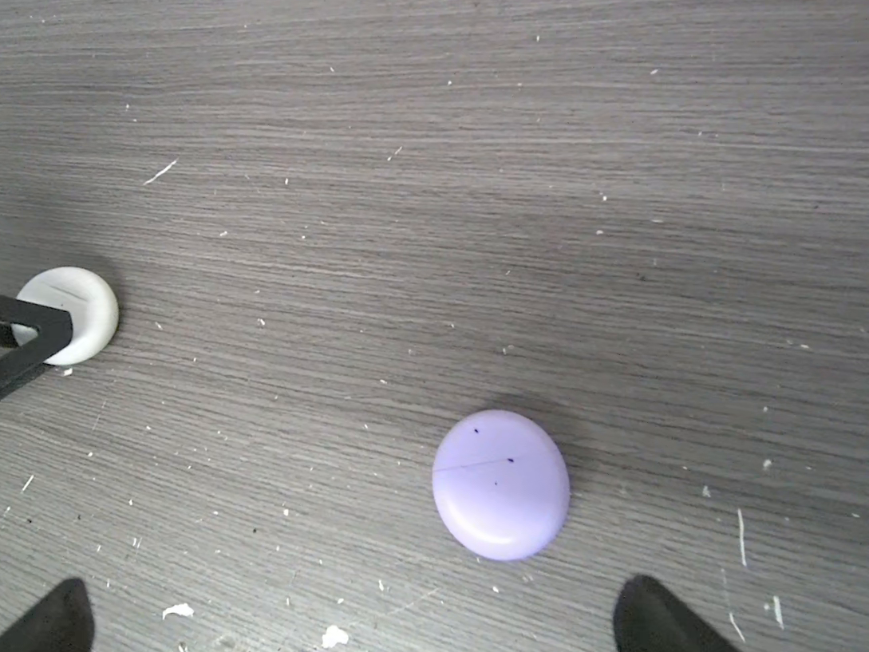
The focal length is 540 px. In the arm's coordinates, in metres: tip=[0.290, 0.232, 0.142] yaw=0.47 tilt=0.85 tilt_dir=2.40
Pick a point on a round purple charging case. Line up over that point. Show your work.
Round purple charging case: pixel (497, 474)
Spot straight below the gripper: (467, 544)
Gap right in the picture ≈ 0.013 m
Gap up in the picture ≈ 0.021 m
Picture right, in the arm's axes = (cos(yaw), sin(yaw)) = (cos(0.47), sin(0.47)) = (0.892, 0.453)
Picture up, in the arm's axes = (-sin(yaw), cos(yaw)) = (-0.453, 0.892)
Move = gap right * picture right + gap up * picture up = 0.013 * (0.892, 0.453) + 0.021 * (-0.453, 0.892) = (0.002, 0.025) m
Goal = tip + move = (0.290, 0.232) + (0.002, 0.025) = (0.292, 0.257) m
Length of the move = sqrt(0.002^2 + 0.025^2) = 0.025 m
Lined up already (within 0.02 m)? 0.025 >= 0.02, so no
